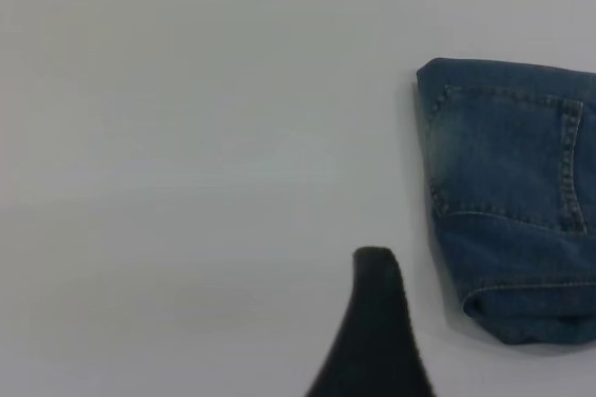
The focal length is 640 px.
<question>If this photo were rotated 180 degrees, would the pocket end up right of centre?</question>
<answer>no</answer>
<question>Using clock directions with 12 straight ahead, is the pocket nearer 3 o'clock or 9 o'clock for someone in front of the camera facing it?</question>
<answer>9 o'clock</answer>
